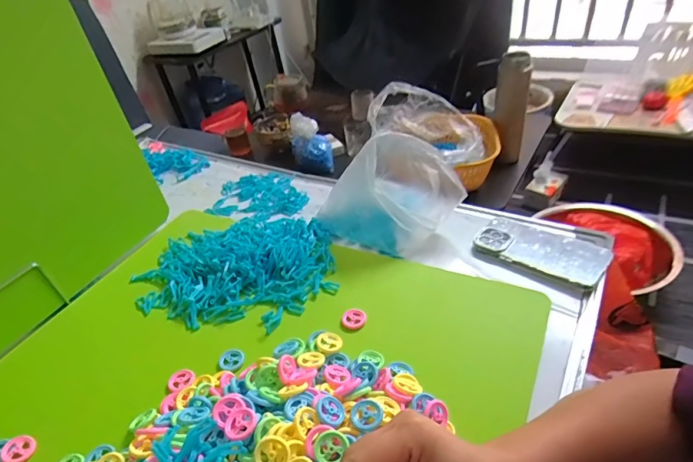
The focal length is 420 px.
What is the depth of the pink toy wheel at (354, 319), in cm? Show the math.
Endpoints: (341, 319), (367, 319)
True size: about 3.3 cm
Size in the image = 367 - 341 = 26 px
Distance = focal length * true size / size in the image = 420 * 3.3 / 26 = 53.3 cm
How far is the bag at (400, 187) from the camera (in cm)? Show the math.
Endpoints: (430, 144), (350, 243)
True size: about 18.6 cm
Size in the image = sqrt((430 - 350)^2 + (243 - 144)^2) = 127 px
Distance = focal length * true size / size in the image = 420 * 18.6 / 127 = 61.5 cm
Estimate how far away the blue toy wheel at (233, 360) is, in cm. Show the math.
Endpoints: (218, 360), (244, 360)
True size: about 3.2 cm
Size in the image = 244 - 218 = 26 px
Distance = focal length * true size / size in the image = 420 * 3.2 / 26 = 51.7 cm
